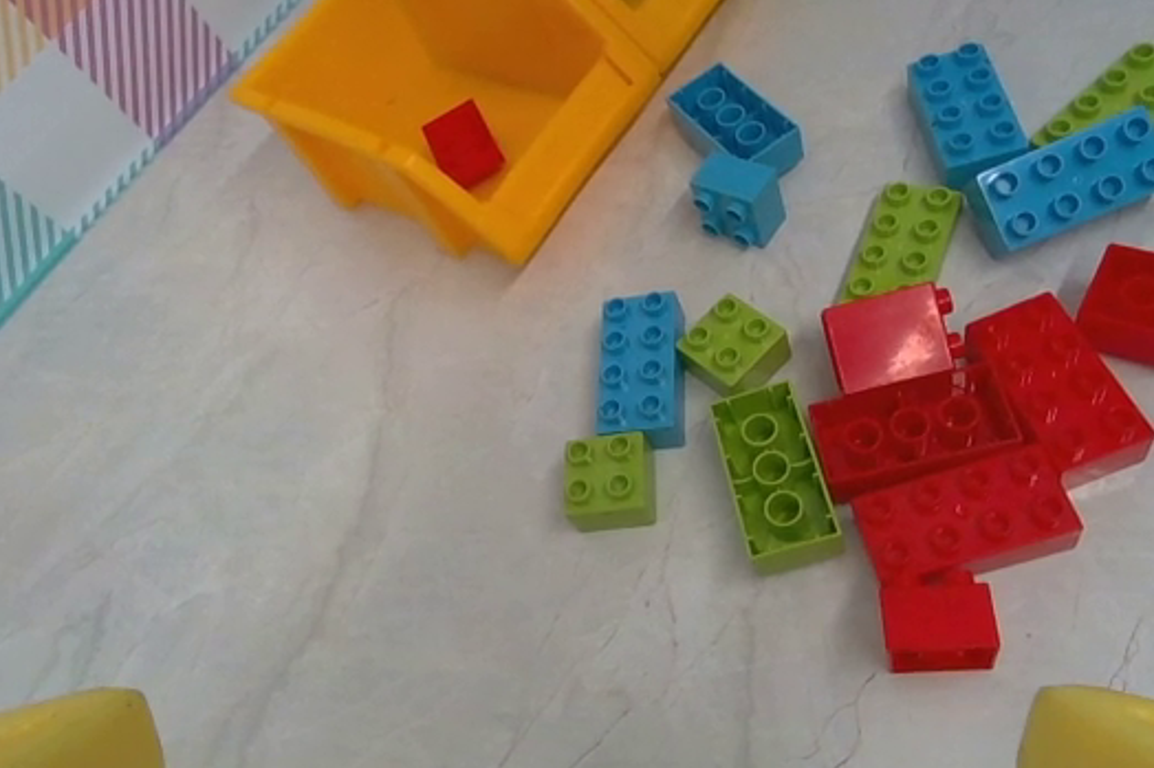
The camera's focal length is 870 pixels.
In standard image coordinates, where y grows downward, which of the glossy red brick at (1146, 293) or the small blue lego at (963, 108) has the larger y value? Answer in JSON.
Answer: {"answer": "the glossy red brick"}
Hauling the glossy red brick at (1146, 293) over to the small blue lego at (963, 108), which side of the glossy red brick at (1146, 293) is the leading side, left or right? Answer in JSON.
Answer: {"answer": "left"}
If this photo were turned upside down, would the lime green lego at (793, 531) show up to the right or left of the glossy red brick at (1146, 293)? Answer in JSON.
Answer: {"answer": "right"}
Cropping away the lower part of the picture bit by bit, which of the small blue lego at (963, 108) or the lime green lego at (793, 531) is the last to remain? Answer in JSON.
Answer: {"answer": "the small blue lego"}
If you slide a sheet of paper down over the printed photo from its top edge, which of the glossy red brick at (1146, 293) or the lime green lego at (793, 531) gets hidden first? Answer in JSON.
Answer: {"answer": "the glossy red brick"}
